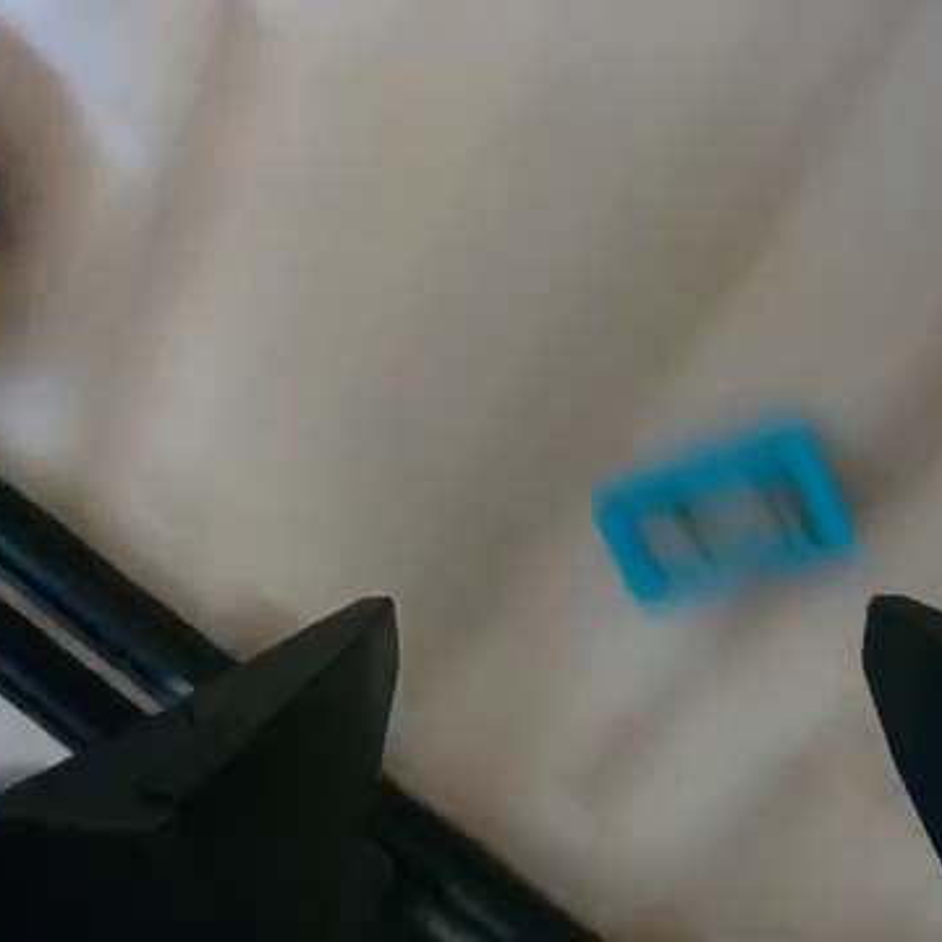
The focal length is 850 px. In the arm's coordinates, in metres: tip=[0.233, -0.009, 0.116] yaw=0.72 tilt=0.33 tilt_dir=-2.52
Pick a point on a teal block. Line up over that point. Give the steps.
Teal block: pixel (723, 511)
Going straight down, the gripper lands at: (753, 403)
Offset right in the picture ≈ -0.005 m
Offset up in the picture ≈ -0.028 m
Picture right, in the arm's axes = (cos(yaw), sin(yaw)) = (cos(0.72), sin(0.72)) = (0.752, 0.659)
Picture up, in the arm's axes = (-sin(yaw), cos(yaw)) = (-0.659, 0.752)
Move = offset right * picture right + offset up * picture up = -0.005 * (0.752, 0.659) + (-0.028) * (-0.659, 0.752) = (0.015, -0.024) m
Goal = tip + move = (0.233, -0.009) + (0.015, -0.024) = (0.248, -0.033) m
Distance to move = sqrt(0.015^2 + (-0.024)^2) = 0.028 m
Already lined up (within 0.02 m)? 0.028 >= 0.02, so no
